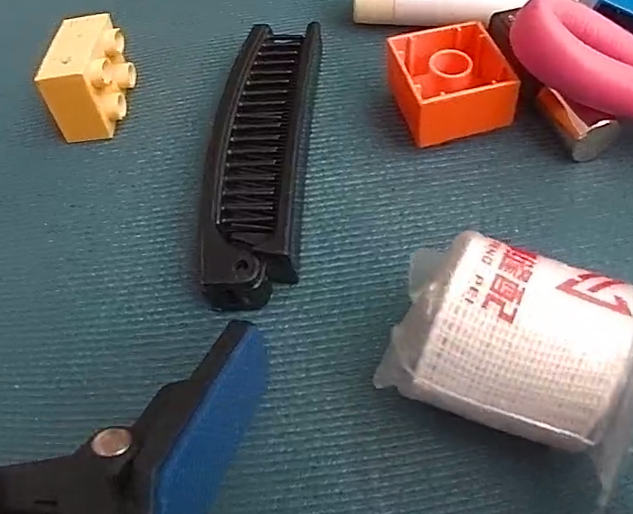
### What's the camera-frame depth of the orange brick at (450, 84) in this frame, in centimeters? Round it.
The depth is 15 centimeters.

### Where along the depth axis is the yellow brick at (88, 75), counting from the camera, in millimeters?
Around 160 millimeters.

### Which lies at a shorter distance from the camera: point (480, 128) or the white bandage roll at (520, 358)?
The white bandage roll at (520, 358) sits closer.

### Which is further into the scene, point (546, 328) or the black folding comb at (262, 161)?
The black folding comb at (262, 161) is more distant.

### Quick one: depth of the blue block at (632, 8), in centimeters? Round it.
About 14 centimeters from the camera.

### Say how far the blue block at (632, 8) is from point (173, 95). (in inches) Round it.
Roughly 6 inches.

